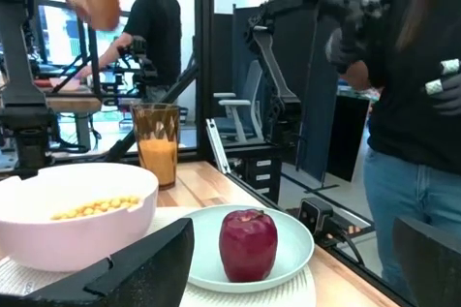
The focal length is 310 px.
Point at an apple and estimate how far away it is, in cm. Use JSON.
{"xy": [248, 233], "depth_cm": 32.5}
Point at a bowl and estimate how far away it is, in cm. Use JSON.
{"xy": [61, 246], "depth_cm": 31.2}
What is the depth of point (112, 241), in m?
0.341
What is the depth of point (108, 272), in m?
0.067
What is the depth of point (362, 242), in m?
2.300
